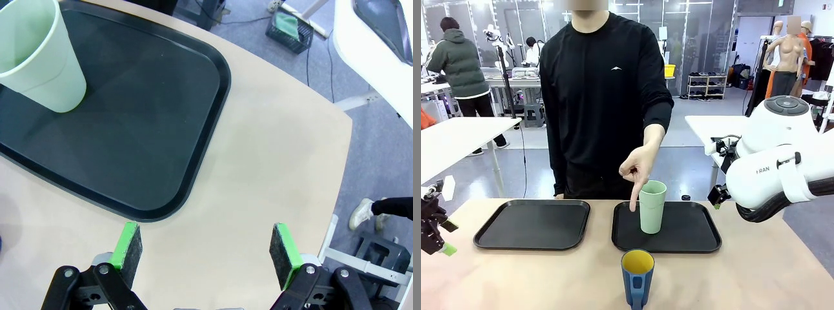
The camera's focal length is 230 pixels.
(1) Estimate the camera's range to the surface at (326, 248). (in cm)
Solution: 127.2cm.
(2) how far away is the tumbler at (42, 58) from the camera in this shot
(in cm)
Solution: 13.6cm.
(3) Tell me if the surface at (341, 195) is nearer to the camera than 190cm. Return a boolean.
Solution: True
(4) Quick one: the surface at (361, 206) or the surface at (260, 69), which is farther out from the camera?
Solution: The surface at (361, 206).
